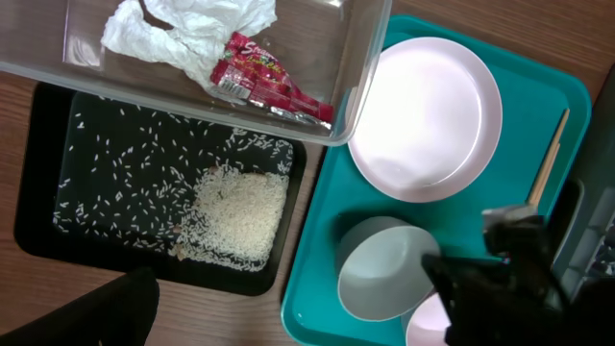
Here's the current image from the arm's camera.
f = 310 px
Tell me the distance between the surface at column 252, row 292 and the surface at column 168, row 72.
It's about 27.2 centimeters.
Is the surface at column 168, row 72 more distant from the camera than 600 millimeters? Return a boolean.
false
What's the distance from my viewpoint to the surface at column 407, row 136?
It's roughly 37.2 centimeters from the lens.
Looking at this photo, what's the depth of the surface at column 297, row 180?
Estimated at 36.8 centimeters.
